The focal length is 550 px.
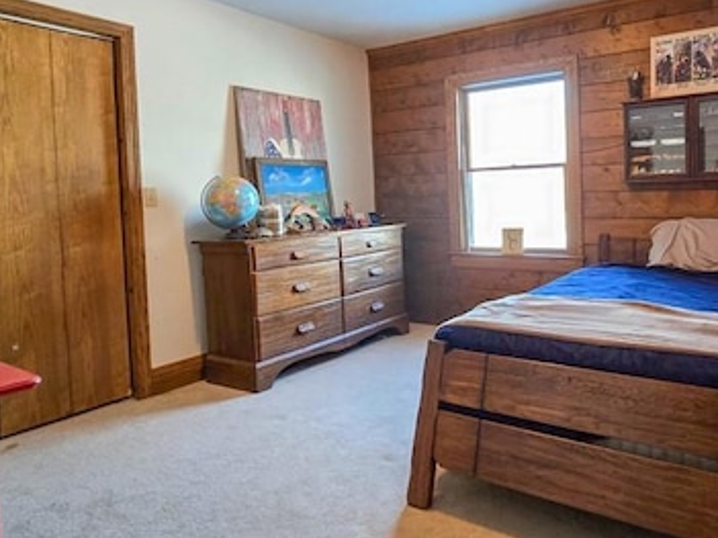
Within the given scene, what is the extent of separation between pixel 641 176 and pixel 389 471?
229 cm

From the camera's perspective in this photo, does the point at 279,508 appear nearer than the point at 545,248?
Yes

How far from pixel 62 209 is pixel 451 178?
242 cm

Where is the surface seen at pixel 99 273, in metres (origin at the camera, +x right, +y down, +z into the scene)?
(-1.32, -0.01, 3.29)

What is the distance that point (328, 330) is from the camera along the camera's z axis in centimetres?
371

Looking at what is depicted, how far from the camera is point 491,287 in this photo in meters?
4.02

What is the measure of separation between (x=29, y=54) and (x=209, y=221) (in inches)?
47.2

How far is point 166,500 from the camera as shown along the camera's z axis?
7.41 feet

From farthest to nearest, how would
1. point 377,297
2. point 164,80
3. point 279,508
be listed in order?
point 377,297 → point 164,80 → point 279,508

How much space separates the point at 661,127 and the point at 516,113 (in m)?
1.10

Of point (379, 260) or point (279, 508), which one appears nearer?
point (279, 508)

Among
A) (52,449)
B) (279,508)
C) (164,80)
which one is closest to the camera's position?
(279,508)

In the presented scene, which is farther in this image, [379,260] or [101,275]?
[379,260]

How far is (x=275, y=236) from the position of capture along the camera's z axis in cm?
343

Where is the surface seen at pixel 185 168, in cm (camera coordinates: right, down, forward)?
(-98, -62, 350)

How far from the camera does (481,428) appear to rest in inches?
72.8

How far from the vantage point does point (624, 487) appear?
4.97 feet

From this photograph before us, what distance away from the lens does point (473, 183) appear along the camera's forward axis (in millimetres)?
4117

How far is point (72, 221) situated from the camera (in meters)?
3.17

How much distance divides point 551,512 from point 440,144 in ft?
9.65

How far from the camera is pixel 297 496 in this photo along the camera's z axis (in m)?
2.17

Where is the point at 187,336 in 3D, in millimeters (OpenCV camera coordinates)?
(-951, 367, 3587)

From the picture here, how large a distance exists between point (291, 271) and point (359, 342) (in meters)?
0.83
